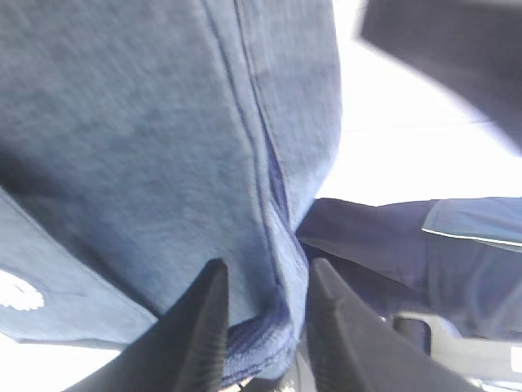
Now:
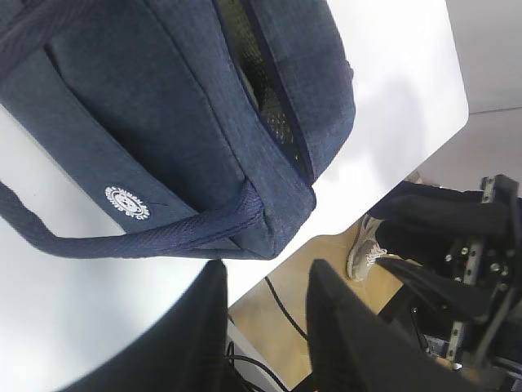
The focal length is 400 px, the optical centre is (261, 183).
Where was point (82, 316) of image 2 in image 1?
out of view
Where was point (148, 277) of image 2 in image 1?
[40, 374]
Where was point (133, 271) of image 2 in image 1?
[17, 370]
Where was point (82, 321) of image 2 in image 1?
out of view
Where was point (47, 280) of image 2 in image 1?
out of view
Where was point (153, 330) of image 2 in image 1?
on the gripper
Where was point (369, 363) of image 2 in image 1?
on the gripper
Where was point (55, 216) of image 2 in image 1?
out of view
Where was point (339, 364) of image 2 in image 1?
on the gripper
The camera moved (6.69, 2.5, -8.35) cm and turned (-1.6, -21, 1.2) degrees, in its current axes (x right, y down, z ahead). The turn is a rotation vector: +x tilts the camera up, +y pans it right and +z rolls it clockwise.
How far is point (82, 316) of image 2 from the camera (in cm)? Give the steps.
Same point in image 1: out of view, so can't triangulate
Estimated depth ≈ 32.8 cm
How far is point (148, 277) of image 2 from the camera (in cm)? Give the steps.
Same point in image 1: (40, 374)
Lens distortion: small
With the camera's turn undone = (40, 374) rotated by (1.6, 21, -1.2) degrees = (210, 342)
Disparity in y = 342 - 277 = 65 px
Pixels from centre = 342 - 183 = 159 px
Depth = (focal length · move down - pixels from centre · move ahead) / disparity = (400 · 2.5 - 159 · (-8.35)) / 65 = (1000 - (-1327.65)) / 65 = 2327.65 / 65 = 35.8 cm
